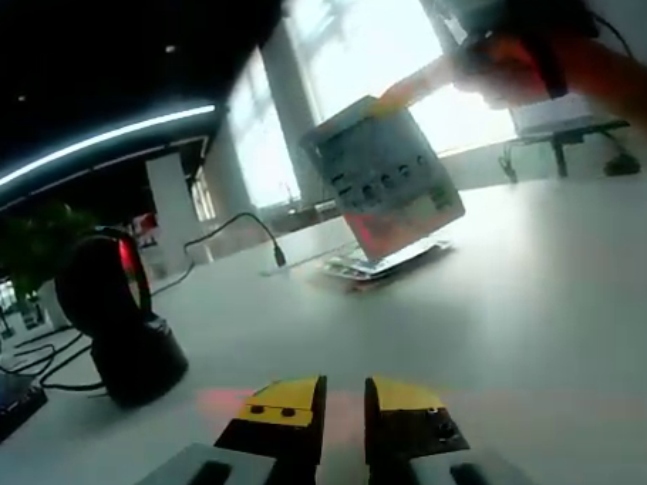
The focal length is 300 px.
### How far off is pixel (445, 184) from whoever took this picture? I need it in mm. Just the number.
280

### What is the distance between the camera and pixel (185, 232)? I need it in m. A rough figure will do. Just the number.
4.83

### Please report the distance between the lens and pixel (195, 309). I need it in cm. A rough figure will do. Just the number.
43

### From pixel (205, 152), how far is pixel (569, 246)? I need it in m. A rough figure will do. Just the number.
5.73

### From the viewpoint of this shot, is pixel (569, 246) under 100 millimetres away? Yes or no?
no

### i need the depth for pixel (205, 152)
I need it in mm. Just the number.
5138

